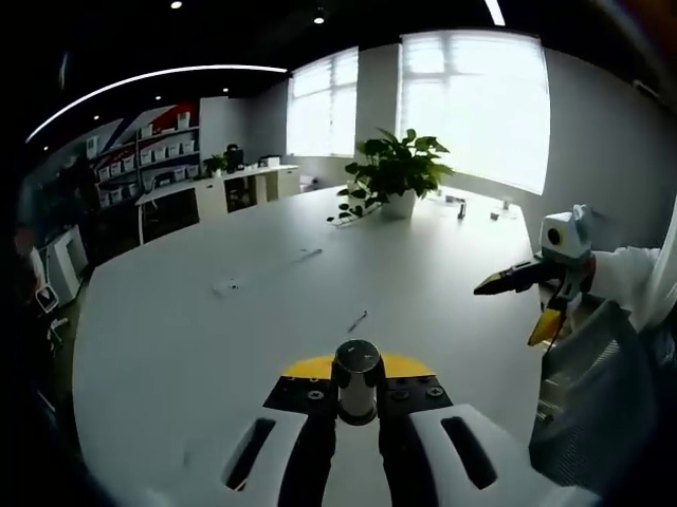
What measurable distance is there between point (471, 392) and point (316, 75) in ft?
14.297

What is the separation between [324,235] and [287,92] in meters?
4.410

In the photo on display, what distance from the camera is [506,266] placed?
55.5cm

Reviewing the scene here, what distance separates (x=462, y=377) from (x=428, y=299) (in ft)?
0.617

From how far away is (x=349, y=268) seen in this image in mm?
520

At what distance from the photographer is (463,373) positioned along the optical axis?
0.265 metres

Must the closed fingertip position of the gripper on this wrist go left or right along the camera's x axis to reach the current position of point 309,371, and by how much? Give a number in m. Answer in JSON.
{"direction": "left", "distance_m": 0.023}

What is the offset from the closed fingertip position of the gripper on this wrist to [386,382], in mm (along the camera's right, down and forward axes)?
(10, -8, -36)

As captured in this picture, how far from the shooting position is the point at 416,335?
1.111 ft

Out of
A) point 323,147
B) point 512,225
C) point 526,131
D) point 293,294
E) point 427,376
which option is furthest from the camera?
point 323,147

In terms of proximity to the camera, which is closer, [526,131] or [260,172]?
[526,131]

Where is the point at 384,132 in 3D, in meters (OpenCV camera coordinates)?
(0.120, -0.475, 0.748)

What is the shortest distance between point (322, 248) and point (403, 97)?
258.2 cm

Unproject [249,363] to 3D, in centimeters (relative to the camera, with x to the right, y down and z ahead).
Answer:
(-14.9, 15.2, 27.1)

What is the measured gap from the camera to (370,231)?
2.410ft

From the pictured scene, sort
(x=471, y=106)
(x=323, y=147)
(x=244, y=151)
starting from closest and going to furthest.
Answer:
(x=471, y=106) → (x=323, y=147) → (x=244, y=151)

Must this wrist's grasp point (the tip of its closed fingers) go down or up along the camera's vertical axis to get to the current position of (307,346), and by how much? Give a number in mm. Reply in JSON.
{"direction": "down", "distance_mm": 75}

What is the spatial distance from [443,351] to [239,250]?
567mm

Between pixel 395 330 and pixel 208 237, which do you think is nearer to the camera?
pixel 395 330

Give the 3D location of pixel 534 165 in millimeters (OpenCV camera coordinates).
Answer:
(1811, -925, 1536)

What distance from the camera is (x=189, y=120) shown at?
3330mm

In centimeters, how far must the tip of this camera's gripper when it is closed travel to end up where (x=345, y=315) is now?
26.8

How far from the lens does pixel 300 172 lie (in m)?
3.858

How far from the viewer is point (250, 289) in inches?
16.83

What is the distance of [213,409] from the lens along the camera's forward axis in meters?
0.193

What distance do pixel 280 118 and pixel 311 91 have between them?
1004 millimetres

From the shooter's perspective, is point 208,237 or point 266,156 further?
point 266,156
